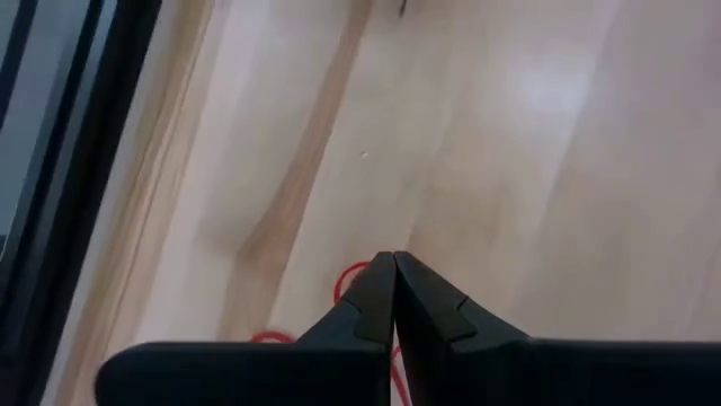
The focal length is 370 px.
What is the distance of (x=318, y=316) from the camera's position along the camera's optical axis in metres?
0.15

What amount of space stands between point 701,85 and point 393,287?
0.436 ft

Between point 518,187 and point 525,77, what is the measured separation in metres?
0.04

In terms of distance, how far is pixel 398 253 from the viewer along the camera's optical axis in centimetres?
10.4

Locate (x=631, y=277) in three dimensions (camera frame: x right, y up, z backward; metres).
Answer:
(0.095, -0.025, -0.128)

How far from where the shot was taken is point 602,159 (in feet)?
0.43

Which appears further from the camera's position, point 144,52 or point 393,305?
point 144,52

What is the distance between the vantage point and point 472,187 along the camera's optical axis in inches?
5.42

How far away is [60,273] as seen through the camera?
0.16 meters

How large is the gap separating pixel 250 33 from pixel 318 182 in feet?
0.23

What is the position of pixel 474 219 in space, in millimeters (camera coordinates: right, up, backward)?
(42, -5, -137)

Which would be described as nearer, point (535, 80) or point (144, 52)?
point (535, 80)

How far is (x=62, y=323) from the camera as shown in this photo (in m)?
0.17

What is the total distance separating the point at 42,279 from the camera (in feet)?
0.52

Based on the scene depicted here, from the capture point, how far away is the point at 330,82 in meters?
0.15

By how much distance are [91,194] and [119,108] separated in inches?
1.59

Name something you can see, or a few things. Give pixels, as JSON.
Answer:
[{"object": "red rubber band", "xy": [338, 289]}]

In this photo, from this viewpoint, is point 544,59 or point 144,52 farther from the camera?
point 144,52
